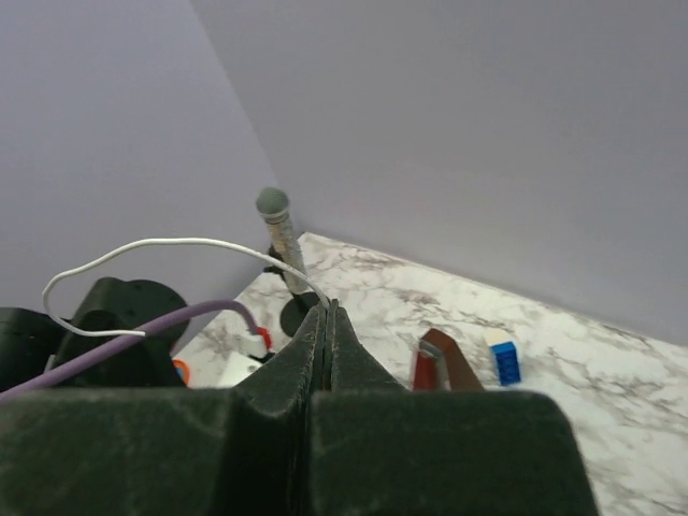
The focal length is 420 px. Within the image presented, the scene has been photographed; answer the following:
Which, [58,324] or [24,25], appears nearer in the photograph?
[58,324]

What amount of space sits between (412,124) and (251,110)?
40.8 cm

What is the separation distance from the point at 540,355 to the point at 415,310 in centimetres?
23.3

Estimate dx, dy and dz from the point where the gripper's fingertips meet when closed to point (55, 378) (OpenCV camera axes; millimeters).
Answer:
(-183, 57, 121)

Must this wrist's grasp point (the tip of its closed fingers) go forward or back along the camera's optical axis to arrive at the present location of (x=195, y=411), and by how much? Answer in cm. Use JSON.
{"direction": "back", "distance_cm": 11.6}

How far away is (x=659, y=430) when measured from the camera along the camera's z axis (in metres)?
0.54

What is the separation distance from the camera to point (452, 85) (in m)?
0.58

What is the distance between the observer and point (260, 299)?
0.96 m

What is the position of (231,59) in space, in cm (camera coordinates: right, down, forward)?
(-22.9, -39.8, 83.2)

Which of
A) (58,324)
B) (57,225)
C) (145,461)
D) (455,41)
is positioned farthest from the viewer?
(57,225)

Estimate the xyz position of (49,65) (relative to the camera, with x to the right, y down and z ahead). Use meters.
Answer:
(-0.460, -0.303, 0.646)

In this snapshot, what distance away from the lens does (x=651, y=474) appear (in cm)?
51.1

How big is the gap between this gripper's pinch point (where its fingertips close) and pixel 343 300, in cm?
73.5

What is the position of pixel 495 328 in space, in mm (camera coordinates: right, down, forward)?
(256, 118, 727)

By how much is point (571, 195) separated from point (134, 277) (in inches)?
30.62

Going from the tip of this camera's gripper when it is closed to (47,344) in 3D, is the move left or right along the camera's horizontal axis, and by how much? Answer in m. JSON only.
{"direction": "left", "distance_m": 0.222}

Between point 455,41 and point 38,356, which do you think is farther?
point 455,41

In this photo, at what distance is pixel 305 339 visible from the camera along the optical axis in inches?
4.33

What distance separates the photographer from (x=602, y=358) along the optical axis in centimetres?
63.3

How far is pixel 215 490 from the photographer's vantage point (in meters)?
0.03

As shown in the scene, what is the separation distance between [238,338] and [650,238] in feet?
2.42

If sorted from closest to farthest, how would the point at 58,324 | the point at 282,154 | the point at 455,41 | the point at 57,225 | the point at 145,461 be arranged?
the point at 145,461 < the point at 58,324 < the point at 455,41 < the point at 57,225 < the point at 282,154

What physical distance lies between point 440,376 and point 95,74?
71.9 centimetres

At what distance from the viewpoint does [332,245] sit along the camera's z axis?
1027mm

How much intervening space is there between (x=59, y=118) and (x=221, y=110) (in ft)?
0.99

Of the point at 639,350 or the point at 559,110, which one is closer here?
the point at 559,110

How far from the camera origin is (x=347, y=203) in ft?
3.02
